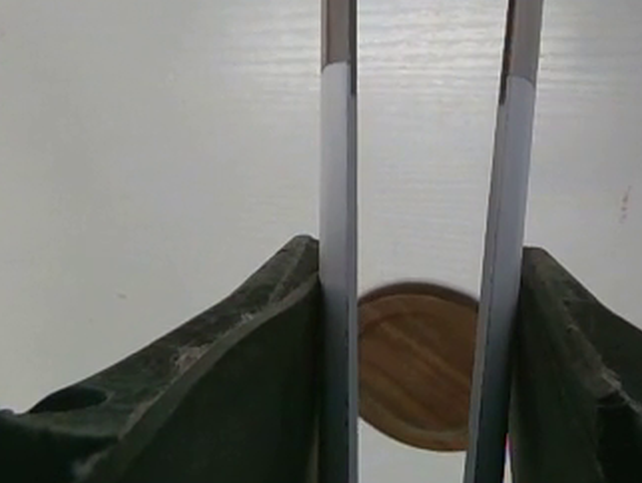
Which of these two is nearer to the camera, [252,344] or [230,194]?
[252,344]

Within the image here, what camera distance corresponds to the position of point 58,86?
0.339 meters

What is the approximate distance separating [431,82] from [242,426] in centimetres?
21.8

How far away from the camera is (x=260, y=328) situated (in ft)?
0.317

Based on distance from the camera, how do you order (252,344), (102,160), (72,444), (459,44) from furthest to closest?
1. (102,160)
2. (459,44)
3. (252,344)
4. (72,444)

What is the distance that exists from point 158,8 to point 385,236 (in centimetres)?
12.6

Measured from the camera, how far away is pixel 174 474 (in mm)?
59

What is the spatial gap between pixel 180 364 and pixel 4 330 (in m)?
0.383

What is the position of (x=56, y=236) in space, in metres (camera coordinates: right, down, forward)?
(-0.122, -0.004, 0.388)

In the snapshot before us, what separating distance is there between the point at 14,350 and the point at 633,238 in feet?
1.067

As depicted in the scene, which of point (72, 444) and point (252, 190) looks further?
point (252, 190)

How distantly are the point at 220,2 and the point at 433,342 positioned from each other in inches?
6.42

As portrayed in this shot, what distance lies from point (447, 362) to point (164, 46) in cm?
17.4

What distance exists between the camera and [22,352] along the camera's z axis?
44.4cm

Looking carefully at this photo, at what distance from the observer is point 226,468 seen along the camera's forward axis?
0.240 ft

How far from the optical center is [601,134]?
26.5cm

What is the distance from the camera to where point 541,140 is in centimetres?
27.5

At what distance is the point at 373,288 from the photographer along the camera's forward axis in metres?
0.339

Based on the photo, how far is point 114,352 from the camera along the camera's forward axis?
41.9 cm

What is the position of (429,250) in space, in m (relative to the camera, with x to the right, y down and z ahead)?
(0.045, 0.003, 0.318)

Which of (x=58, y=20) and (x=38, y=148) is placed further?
(x=38, y=148)

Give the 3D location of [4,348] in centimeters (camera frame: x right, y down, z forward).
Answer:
(-16.5, 5.5, 44.7)

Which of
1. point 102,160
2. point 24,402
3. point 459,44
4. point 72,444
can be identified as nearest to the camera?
point 72,444
